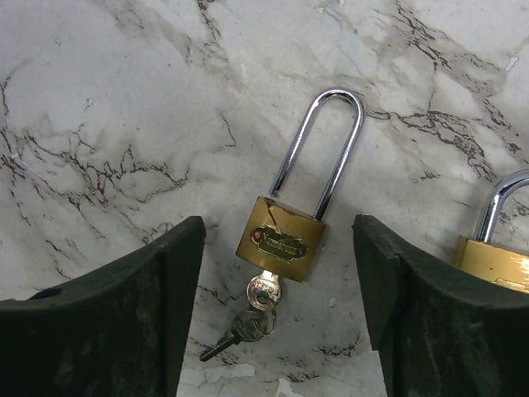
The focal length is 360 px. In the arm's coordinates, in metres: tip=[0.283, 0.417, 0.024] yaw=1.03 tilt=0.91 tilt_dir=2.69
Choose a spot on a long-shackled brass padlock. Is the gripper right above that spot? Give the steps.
Long-shackled brass padlock: at (286, 243)
Going straight down, the gripper lands at: (279, 222)
Gap right in the image ≈ 0.003 m
Gap up in the image ≈ -0.007 m
Image right, in the arm's axes = (cos(yaw), sin(yaw)) = (cos(1.03), sin(1.03)) = (0.515, 0.857)
Image up, in the arm's axes = (-sin(yaw), cos(yaw)) = (-0.857, 0.515)
Move = gap right * image right + gap up * image up = 0.003 * (0.515, 0.857) + (-0.007) * (-0.857, 0.515) = (0.008, -0.001) m
Goal = tip + move = (0.283, 0.417) + (0.008, -0.001) = (0.291, 0.416) m
Distance to move = sqrt(0.008^2 + (-0.001)^2) = 0.008 m
Lined up (within 0.02 m)? 0.008 < 0.02, so yes
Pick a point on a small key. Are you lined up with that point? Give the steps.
Small key: at (262, 293)
Going straight down, the gripper lands at: (279, 222)
Gap right in the image ≈ -0.008 m
Gap up in the image ≈ -0.030 m
Image right, in the arm's axes = (cos(yaw), sin(yaw)) = (cos(1.03), sin(1.03)) = (0.515, 0.857)
Image up, in the arm's axes = (-sin(yaw), cos(yaw)) = (-0.857, 0.515)
Move = gap right * image right + gap up * image up = -0.008 * (0.515, 0.857) + (-0.030) * (-0.857, 0.515) = (0.022, -0.022) m
Goal = tip + move = (0.283, 0.417) + (0.022, -0.022) = (0.305, 0.395) m
Distance to move = sqrt(0.022^2 + (-0.022)^2) = 0.031 m
Lined up (within 0.02 m)? 0.031 >= 0.02, so no
